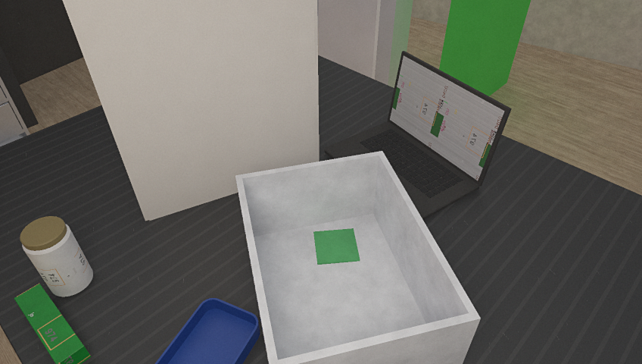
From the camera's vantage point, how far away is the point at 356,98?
141.2 cm

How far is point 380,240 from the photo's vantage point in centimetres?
97.7

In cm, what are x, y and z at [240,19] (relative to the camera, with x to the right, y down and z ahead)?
(-14.9, -30.0, 84.5)

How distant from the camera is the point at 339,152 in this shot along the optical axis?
3.913ft

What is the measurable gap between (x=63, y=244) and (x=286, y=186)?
413mm

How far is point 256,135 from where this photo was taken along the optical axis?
1.020m

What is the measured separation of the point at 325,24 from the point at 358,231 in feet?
4.217

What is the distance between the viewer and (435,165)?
1.146m

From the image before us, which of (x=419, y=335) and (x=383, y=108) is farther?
(x=383, y=108)

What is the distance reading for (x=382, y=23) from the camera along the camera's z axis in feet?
8.879

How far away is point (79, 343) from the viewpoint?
0.765 m

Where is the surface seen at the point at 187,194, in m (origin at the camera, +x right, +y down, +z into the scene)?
(-0.301, 0.028, 1.032)

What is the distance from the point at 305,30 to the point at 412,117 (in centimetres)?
42.1

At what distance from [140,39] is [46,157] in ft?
2.010

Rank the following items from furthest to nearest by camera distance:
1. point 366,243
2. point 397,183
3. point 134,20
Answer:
point 366,243
point 397,183
point 134,20

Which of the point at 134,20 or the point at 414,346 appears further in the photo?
the point at 134,20

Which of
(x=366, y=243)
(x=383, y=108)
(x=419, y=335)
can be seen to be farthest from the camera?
(x=383, y=108)

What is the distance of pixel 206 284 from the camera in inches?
35.32

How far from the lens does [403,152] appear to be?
3.893 feet

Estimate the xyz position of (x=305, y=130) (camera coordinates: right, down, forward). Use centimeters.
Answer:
(-3.6, -12.2, 107.5)

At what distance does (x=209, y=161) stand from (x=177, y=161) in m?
0.069

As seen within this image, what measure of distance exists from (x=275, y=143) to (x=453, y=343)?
1.924ft

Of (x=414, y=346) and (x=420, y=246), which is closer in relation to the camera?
(x=414, y=346)
